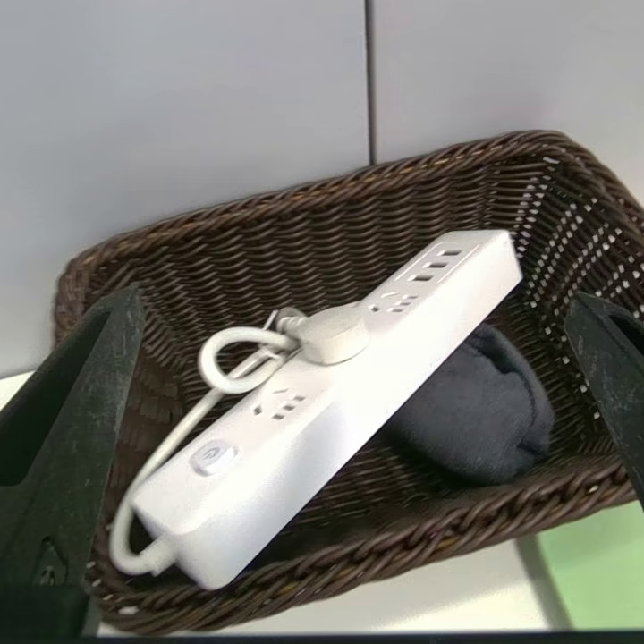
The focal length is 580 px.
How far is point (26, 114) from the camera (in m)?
0.253
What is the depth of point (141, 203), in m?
0.310
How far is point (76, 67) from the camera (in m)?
0.241
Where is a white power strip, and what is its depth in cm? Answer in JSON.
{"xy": [322, 402], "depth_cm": 24.5}
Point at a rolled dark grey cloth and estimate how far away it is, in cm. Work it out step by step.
Location: (480, 415)
Edges: (440, 466), (532, 370)
Size in the image = √((532 - 440)² + (466 - 370)²) = 133 px
Real size ≈ 7.0 cm
Depth = focal length × real size / size in the image = 580 × 7.0 / 133 = 30.5 cm
